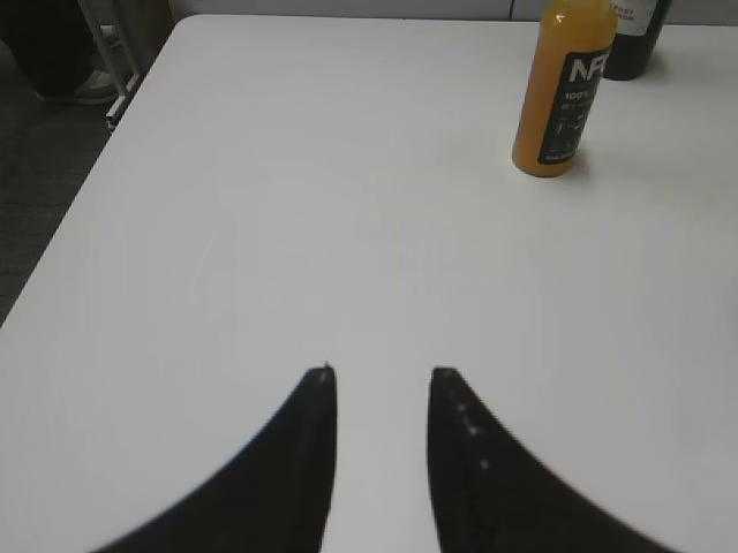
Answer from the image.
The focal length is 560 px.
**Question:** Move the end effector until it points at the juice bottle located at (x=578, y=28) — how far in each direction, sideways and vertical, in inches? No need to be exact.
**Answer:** 6 in to the right; 3 in up

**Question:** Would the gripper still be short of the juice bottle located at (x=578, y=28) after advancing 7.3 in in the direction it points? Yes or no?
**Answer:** yes

